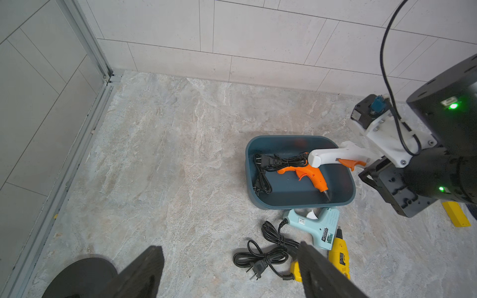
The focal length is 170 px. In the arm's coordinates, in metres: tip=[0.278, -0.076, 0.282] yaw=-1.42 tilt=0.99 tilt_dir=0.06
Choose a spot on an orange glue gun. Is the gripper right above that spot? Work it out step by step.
Orange glue gun: at (309, 175)
Spot straight below the gripper: (211, 256)
Error right in the image ≈ 0.237 m
Error up in the image ≈ 0.166 m
Image right, in the arm's axes = (cos(yaw), sin(yaw)) = (cos(-1.42), sin(-1.42)) = (0.150, -0.989)
Image up, in the arm's axes = (-sin(yaw), cos(yaw)) = (0.989, 0.150)
Move = error right × image right + error up × image up = 0.237 × (0.150, -0.989) + 0.166 × (0.989, 0.150) = (0.200, -0.209) m
Goal = tip + move = (0.278, -0.076) + (0.200, -0.209) = (0.478, -0.285) m
Distance to move = √(0.200² + (-0.209)²) = 0.289 m
Lined up (within 0.02 m)? 0.289 ≥ 0.02, so no
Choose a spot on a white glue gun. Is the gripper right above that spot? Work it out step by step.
White glue gun: at (333, 156)
Spot straight below the gripper: (211, 256)
Error right in the image ≈ 0.211 m
Error up in the image ≈ 0.151 m
Image right, in the arm's axes = (cos(yaw), sin(yaw)) = (cos(-1.42), sin(-1.42)) = (0.150, -0.989)
Image up, in the arm's axes = (-sin(yaw), cos(yaw)) = (0.989, 0.150)
Move = error right × image right + error up × image up = 0.211 × (0.150, -0.989) + 0.151 × (0.989, 0.150) = (0.181, -0.186) m
Goal = tip + move = (0.278, -0.076) + (0.181, -0.186) = (0.459, -0.262) m
Distance to move = √(0.181² + (-0.186)²) = 0.260 m
Lined up (within 0.02 m)? 0.260 ≥ 0.02, so no
